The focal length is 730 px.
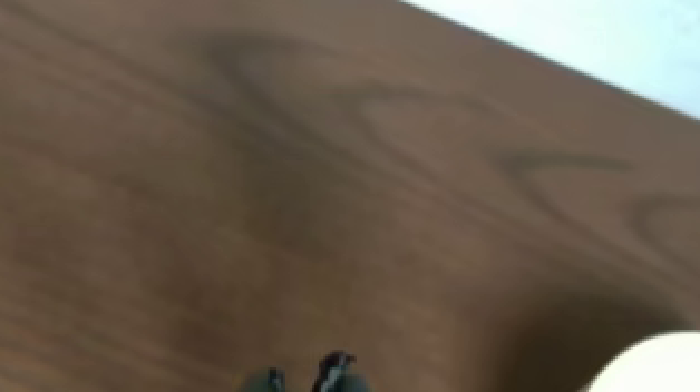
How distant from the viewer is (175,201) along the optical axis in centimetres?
37.9

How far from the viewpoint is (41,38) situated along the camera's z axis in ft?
1.302

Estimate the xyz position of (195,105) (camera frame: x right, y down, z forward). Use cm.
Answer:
(-8.9, -5.2, 41.0)

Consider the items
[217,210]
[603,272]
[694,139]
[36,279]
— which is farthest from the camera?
[694,139]

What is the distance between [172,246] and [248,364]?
7.1cm

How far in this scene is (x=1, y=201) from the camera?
1.143 ft

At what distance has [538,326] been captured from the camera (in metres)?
0.418

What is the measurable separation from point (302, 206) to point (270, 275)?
0.149 ft

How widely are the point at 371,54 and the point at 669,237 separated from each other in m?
0.226

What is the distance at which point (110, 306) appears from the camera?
0.344 meters

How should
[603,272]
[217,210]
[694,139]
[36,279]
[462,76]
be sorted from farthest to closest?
1. [694,139]
2. [462,76]
3. [603,272]
4. [217,210]
5. [36,279]

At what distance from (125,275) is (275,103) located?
13.7 cm

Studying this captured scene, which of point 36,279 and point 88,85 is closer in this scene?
point 36,279

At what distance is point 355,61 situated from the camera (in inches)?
18.23

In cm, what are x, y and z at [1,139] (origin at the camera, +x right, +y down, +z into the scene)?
(-18.1, -2.9, 36.2)

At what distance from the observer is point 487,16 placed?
497 mm

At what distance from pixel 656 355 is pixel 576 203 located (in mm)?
171

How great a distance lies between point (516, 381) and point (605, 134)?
7.76 inches

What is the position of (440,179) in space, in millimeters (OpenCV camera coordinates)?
(54, -11, 443)

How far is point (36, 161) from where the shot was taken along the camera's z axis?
0.363 m

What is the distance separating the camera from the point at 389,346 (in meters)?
0.382

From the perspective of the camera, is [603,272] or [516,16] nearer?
[603,272]

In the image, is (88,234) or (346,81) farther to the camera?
(346,81)
